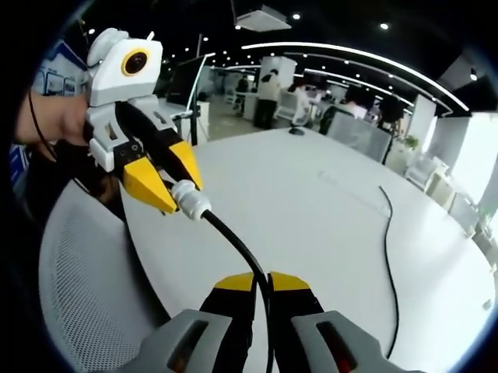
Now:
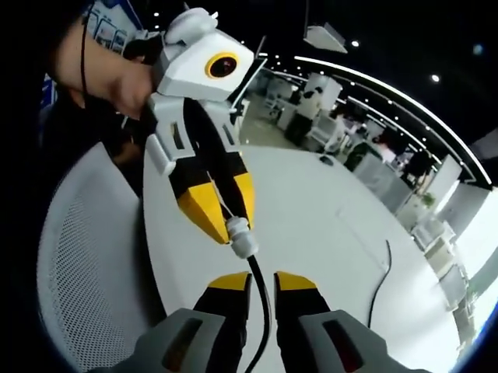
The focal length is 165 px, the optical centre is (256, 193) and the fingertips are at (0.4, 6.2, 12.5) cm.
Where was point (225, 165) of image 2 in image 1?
[161, 142]
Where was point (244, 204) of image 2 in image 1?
[186, 168]
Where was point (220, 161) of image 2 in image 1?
[156, 140]
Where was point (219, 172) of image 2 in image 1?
[158, 152]
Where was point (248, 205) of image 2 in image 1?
[191, 169]
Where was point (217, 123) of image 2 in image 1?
[148, 112]
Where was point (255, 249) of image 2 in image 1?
[206, 204]
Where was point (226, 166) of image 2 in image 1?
[162, 142]
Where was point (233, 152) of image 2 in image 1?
[166, 129]
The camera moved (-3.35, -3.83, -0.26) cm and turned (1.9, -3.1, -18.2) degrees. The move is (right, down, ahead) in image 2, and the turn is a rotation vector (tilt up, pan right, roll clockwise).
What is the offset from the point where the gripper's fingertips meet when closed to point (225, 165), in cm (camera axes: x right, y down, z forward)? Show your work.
In image 1: (161, 142)
Lens distortion: too large to triangulate
Estimated depth ≈ 13.6 cm
Right of the camera = (x - centre x) · depth / focal length = (225 - 256) · 13.6 / 165 = -2.6 cm
Down from the camera = (y - centre y) · depth / focal length = (165 - 193) · 13.6 / 165 = -2.3 cm
Offset = (right, down, depth) - fingertips = (-2.6, -2.3, 13.6) - (0.4, 6.2, 12.5) = (-3.0, -8.5, 1.1) cm
Would closing now pinch that exact spot? no
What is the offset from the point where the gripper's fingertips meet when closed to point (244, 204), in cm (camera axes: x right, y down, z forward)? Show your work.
In image 1: (186, 168)
Lens distortion: small
With the camera's turn undone = (186, 168) rotated by (-1.9, 3.1, 18.2) degrees = (207, 155)
Shift in y = 155 - 204 = -49 px
Pixels from centre = 155 - 193 = -38 px
Depth = (focal length · move down - pixels from centre · move ahead) / shift = (165 · (-3.83) - (-38) · (-0.26)) / (-49) = (-631.95 - 9.88) / (-49) = -641.83 / (-49) = 13.1 cm
Right of the camera = (x - centre x) · depth / focal length = (244 - 256) · 13.1 / 165 = -1.0 cm
Down from the camera = (y - centre y) · depth / focal length = (204 - 193) · 13.1 / 165 = 0.9 cm
Offset = (right, down, depth) - fingertips = (-1.0, 0.9, 13.1) - (0.4, 6.2, 12.5) = (-1.4, -5.3, 0.6) cm
Would closing now pinch that exact spot? no
